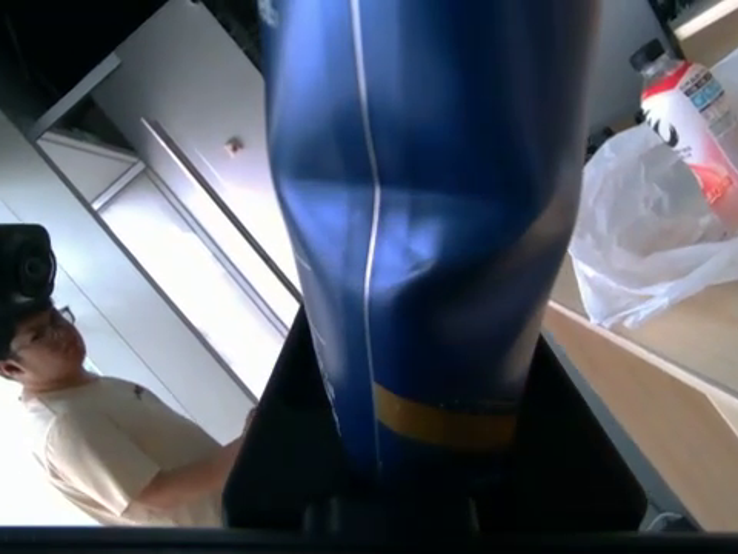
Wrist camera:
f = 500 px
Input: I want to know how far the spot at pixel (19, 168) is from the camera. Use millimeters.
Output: Roughly 2297mm from the viewpoint.
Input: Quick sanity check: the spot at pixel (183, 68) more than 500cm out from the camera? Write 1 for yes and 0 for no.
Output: 0
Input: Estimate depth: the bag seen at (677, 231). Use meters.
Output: About 0.585m from the camera.
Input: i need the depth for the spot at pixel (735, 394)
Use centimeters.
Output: Close to 35.0cm.
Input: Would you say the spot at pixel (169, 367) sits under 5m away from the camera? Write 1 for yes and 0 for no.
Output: 1
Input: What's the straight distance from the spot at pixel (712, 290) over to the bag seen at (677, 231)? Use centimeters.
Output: ~15.2cm
